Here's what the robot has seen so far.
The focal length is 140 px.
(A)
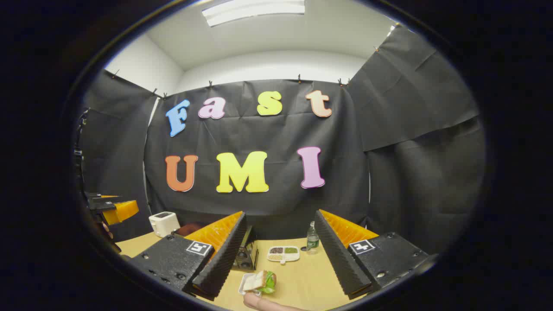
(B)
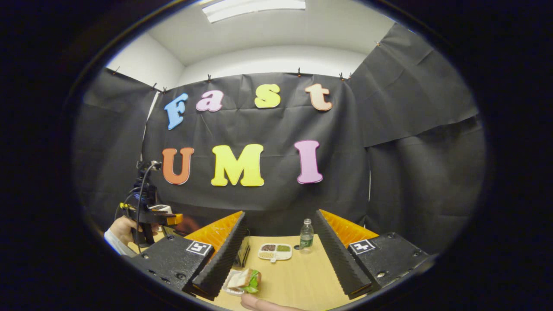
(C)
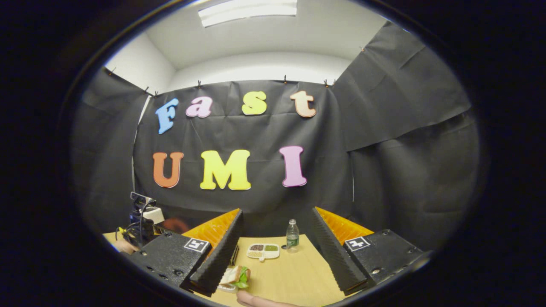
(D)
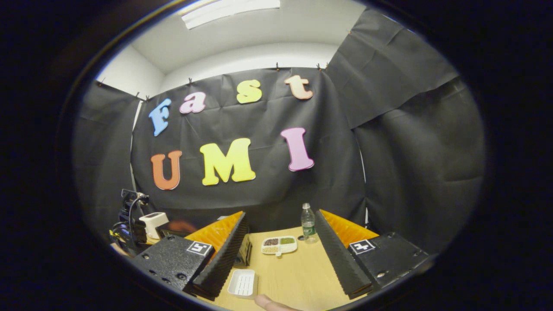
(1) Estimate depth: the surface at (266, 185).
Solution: From where the picture was taken, the surface at (266, 185) is about 80.9 cm away.
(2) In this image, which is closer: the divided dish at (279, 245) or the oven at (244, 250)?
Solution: Comparing how far the divided dish at (279, 245) and the oven at (244, 250) are from the camera, the nearer is the oven.
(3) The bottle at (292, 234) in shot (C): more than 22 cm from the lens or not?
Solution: Yes.
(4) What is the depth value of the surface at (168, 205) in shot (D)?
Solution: The distance between the lens and the surface at (168, 205) in shot (D) is 71.2 cm.
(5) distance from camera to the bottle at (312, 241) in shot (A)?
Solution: The estimated depth of the bottle at (312, 241) in shot (A) from the camera is 54.2 cm.
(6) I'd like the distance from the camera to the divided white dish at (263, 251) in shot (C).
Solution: Seen from the camera, the divided white dish at (263, 251) in shot (C) lies at a depth of 54.0 cm.
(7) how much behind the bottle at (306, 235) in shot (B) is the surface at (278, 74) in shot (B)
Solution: Subtracting the depth of the bottle at (306, 235) in shot (B) from that of the surface at (278, 74) in shot (B) gives 42.7 cm.
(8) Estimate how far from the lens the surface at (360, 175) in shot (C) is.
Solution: Relative to the camera, the surface at (360, 175) in shot (C) sits at a depth of 76.6 cm.
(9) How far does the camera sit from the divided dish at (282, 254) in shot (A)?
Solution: The divided dish at (282, 254) in shot (A) has a depth from the camera of 54.9 cm.
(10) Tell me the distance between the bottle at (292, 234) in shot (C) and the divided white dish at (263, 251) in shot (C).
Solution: The distance separating the bottle at (292, 234) in shot (C) and the divided white dish at (263, 251) in shot (C) is roughly 19.2 cm.
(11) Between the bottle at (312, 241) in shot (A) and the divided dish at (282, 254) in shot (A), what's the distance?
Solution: The real-world distance between the bottle at (312, 241) in shot (A) and the divided dish at (282, 254) in shot (A) is approximately 17.3 cm.
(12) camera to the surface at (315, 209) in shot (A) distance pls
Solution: The depth at the surface at (315, 209) in shot (A) is 84.6 cm.
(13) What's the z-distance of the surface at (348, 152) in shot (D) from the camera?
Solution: Relative to the camera, the surface at (348, 152) in shot (D) sits at a depth of 83.0 cm.
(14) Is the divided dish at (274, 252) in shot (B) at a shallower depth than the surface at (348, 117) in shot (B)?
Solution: Yes.
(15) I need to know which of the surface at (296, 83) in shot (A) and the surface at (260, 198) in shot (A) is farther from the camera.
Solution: Measured from the camera, the farther of the surface at (296, 83) in shot (A) and the surface at (260, 198) in shot (A) is the surface at (296, 83) in shot (A).
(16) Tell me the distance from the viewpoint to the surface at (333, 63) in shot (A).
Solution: The surface at (333, 63) in shot (A) is at a depth of 128.4 cm.
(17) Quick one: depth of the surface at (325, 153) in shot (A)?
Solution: The distance between the camera and the surface at (325, 153) in shot (A) comes out to 89.6 cm.
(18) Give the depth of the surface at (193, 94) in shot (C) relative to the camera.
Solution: In camera coordinates, the surface at (193, 94) in shot (C) has a depth of 95.3 cm.
